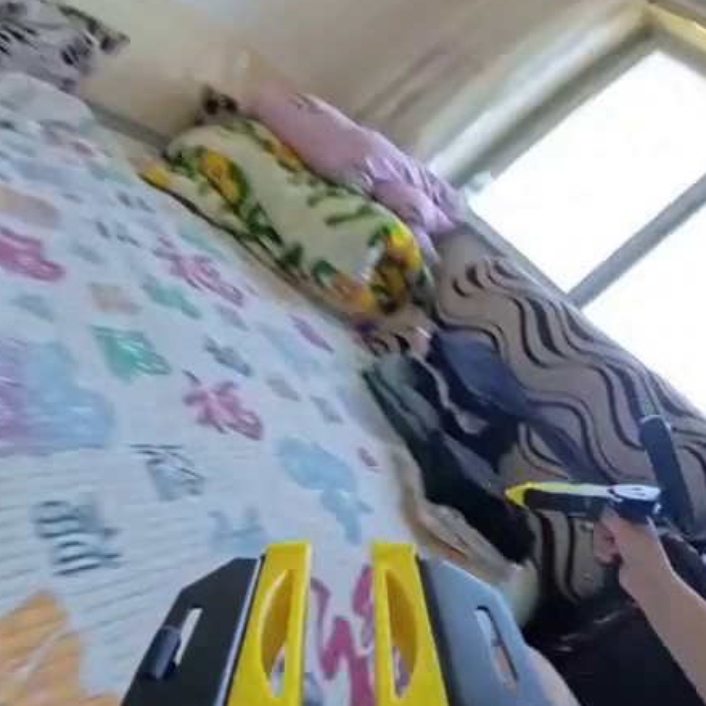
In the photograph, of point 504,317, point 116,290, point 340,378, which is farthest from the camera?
point 504,317

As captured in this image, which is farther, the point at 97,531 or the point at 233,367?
the point at 233,367

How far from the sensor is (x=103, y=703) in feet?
0.67

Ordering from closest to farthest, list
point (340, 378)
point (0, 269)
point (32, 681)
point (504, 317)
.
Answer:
1. point (32, 681)
2. point (0, 269)
3. point (340, 378)
4. point (504, 317)

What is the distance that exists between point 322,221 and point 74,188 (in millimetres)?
697

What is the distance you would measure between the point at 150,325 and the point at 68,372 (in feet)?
0.66

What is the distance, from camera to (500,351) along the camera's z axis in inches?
53.70

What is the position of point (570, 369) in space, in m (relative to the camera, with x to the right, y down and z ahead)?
(0.623, 0.012, 1.252)

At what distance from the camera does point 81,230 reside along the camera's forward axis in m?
0.77

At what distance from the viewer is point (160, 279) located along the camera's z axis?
802mm

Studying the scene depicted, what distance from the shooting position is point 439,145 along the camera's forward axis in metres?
1.96

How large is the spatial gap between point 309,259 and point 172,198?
1.529ft

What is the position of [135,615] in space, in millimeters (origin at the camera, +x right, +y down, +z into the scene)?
(-170, 186, 278)

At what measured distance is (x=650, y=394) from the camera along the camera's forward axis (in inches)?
44.69

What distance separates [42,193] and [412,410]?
37.31 inches

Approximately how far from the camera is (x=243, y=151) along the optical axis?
1486 millimetres

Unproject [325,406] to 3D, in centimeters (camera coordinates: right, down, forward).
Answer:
(-5.1, 9.8, 85.5)

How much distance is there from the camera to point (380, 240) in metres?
1.36

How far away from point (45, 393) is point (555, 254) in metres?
1.92

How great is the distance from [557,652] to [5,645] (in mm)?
969

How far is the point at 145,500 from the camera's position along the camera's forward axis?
383 millimetres

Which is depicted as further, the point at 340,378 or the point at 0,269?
the point at 340,378

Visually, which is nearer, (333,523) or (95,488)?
(95,488)
